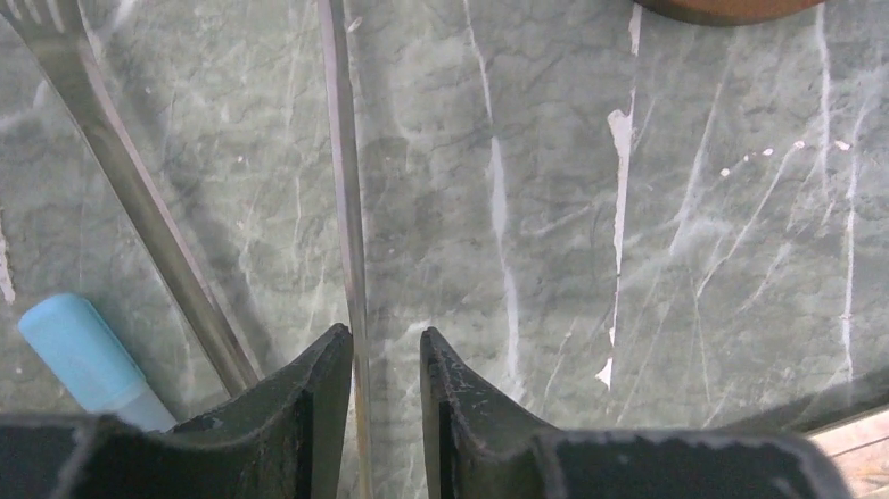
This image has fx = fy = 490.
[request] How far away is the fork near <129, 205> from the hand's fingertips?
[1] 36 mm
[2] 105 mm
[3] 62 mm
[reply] [2]
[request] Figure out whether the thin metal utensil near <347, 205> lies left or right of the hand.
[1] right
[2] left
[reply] [2]
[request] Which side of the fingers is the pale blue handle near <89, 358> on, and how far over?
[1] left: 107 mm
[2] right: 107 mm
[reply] [1]
